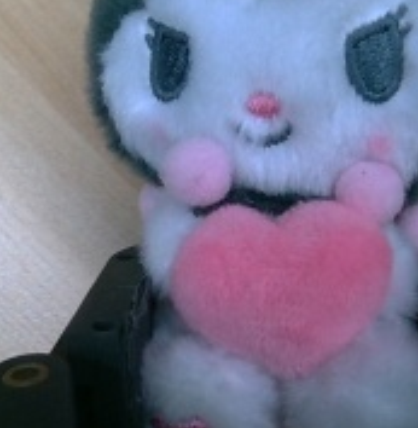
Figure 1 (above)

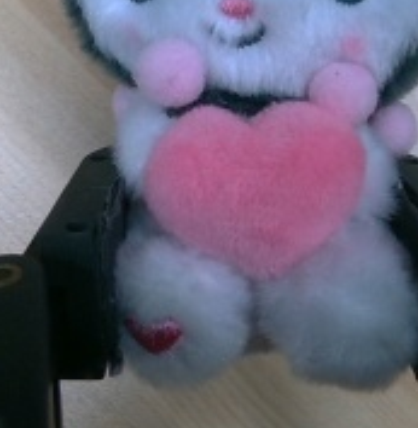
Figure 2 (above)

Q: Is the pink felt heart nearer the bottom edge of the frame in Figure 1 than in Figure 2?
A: Yes
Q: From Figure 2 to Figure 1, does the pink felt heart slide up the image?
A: No
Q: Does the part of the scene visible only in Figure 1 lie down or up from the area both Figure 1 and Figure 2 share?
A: Up
